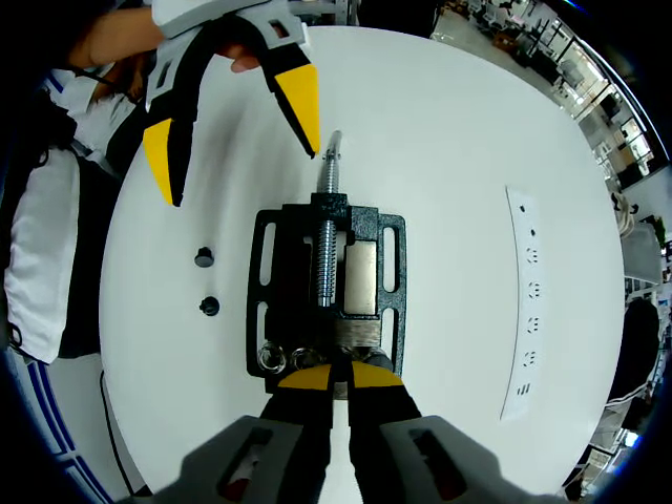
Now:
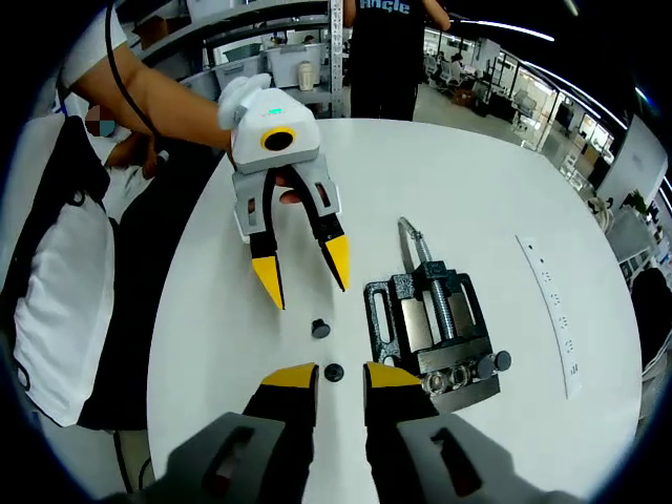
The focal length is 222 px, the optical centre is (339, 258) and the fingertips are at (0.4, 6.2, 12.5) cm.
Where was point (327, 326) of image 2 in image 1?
[211, 256]
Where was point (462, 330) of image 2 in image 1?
[350, 297]
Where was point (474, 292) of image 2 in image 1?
[402, 245]
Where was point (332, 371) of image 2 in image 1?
[205, 305]
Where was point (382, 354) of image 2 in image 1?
[256, 298]
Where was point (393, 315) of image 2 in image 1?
[278, 254]
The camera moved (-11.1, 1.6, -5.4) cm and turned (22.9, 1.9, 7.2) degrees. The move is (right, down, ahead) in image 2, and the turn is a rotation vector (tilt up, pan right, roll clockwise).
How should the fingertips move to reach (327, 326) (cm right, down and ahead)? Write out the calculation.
In image 1: (211, 256)
Lens distortion: too large to triangulate
Depth by eye ≈ 21.1 cm
Right of the camera ≈ -1.3 cm
Down from the camera ≈ 6.6 cm
From the fingertips = (right, down, depth) − fingertips = (-1.3, 6.6, 21.1) − (0.4, 6.2, 12.5) = (-1.7, 0.4, 8.6) cm
Between the fingers? no
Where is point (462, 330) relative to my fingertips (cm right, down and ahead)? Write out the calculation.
In image 1: (350, 297)
Lens distortion: too large to triangulate
Depth by eye ≈ 19.2 cm
Right of the camera ≈ 12.4 cm
Down from the camera ≈ 7.2 cm
From the fingertips = (right, down, depth) − fingertips = (12.4, 7.2, 19.2) − (0.4, 6.2, 12.5) = (12.0, 1.0, 6.7) cm
Between the fingers? no
